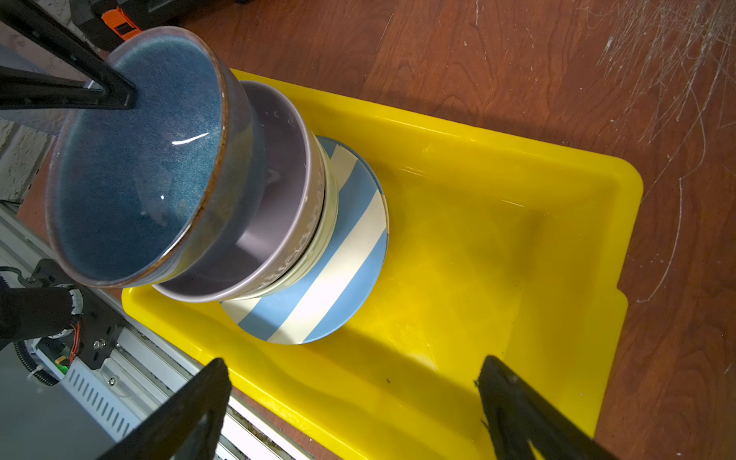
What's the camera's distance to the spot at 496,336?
0.247m.
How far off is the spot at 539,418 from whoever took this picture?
0.068m.
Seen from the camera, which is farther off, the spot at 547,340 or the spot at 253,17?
The spot at 253,17.
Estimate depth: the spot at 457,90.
0.304m.
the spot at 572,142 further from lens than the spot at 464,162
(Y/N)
Y.
